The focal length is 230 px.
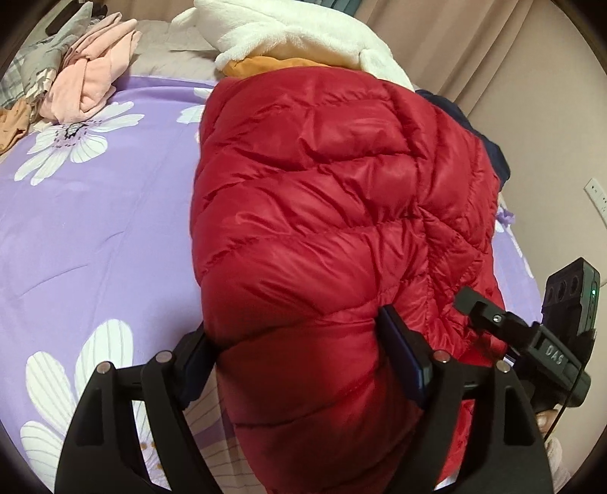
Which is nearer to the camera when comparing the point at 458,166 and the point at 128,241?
the point at 458,166

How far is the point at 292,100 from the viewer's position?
91 millimetres

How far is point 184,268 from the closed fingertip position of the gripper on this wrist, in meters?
0.110

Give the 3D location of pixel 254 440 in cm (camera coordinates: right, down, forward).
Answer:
(-2.3, 8.9, 7.9)

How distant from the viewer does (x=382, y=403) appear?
7.8 centimetres

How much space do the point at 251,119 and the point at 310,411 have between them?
0.415 feet

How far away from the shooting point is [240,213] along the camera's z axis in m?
0.084

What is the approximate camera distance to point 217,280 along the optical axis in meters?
0.082

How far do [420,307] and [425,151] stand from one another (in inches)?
3.13

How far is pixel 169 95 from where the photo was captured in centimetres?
30.6

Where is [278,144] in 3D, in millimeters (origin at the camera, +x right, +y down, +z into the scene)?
(-11, -43, 88)

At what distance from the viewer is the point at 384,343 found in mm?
91

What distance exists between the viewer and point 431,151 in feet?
0.322

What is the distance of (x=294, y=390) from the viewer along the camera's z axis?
7.7 centimetres

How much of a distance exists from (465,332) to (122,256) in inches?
10.79

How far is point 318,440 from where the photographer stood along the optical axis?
69mm

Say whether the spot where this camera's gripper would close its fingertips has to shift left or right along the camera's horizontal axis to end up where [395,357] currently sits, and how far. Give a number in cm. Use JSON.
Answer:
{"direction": "right", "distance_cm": 3.7}

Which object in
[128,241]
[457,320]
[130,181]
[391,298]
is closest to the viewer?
[391,298]

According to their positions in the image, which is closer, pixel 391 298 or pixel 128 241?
pixel 391 298

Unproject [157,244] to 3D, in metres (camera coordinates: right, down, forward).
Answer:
(-0.130, -0.004, 0.176)

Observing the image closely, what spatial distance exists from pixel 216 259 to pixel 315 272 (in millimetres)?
38

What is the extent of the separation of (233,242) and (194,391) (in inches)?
2.29

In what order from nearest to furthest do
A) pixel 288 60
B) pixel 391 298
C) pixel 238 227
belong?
pixel 238 227 → pixel 391 298 → pixel 288 60

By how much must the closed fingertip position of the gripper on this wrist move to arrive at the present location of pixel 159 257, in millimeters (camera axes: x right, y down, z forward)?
(-123, -27, 40)

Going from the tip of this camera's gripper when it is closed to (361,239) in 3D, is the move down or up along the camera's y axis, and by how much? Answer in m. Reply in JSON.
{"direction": "up", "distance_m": 0.039}

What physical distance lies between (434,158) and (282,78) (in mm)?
87

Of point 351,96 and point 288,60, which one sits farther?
point 288,60
